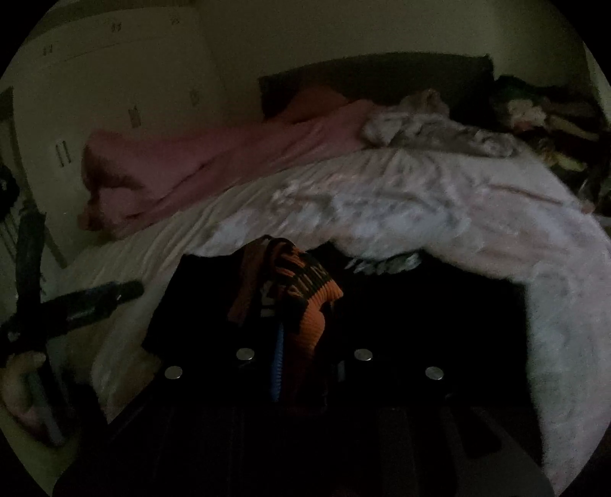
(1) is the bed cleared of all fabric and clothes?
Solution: No, there are clothes and fabric lying on it.
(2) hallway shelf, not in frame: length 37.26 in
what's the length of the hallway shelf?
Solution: 37.26 in
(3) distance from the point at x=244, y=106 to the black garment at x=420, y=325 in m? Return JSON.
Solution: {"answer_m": 2.759}
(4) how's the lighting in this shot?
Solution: It's dim, with the whole scene looking underexposed.
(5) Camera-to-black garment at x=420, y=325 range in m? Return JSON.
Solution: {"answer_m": 0.207}
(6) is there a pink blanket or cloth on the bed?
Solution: Yes, toward the back left.
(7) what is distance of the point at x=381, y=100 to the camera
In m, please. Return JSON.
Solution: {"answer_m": 1.445}
